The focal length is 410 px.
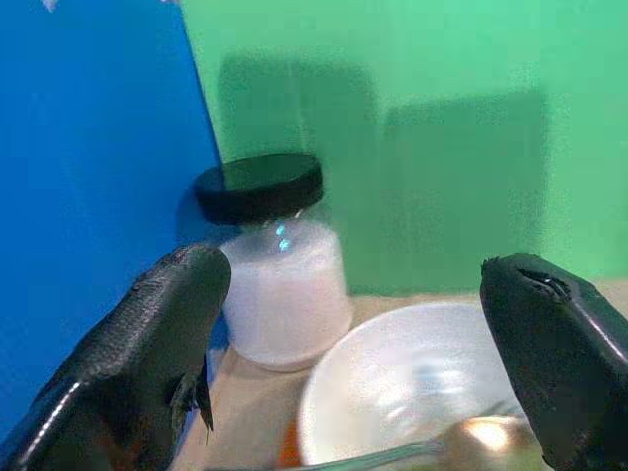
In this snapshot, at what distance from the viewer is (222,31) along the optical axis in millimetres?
321

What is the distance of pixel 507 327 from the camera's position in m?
0.086

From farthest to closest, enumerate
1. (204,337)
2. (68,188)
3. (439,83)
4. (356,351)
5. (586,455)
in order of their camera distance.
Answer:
(439,83), (356,351), (68,188), (204,337), (586,455)

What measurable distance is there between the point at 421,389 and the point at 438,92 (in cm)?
22.1

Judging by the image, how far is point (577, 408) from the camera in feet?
0.216

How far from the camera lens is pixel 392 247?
383mm

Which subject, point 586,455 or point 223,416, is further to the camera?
point 223,416

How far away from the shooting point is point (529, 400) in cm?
7.9

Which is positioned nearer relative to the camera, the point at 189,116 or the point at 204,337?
the point at 204,337

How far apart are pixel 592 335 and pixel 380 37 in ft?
0.965

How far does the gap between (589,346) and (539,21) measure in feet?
1.002

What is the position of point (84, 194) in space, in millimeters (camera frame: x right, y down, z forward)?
(-124, -22, 221)

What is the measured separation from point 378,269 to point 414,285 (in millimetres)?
39

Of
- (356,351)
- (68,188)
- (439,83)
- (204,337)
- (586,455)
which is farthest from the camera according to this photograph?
(439,83)

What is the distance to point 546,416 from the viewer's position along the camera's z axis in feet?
0.243

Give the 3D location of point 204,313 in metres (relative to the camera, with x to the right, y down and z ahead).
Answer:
(-0.023, 0.016, 0.085)

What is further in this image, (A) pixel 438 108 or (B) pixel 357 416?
(A) pixel 438 108

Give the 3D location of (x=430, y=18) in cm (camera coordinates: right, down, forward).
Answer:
(8.5, -15.9, 29.6)

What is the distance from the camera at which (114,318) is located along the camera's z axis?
0.219ft

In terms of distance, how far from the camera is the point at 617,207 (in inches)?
13.37

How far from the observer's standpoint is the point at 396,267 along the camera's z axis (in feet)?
1.287

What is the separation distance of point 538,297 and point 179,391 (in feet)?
0.224

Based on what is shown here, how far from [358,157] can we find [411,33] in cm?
10.3
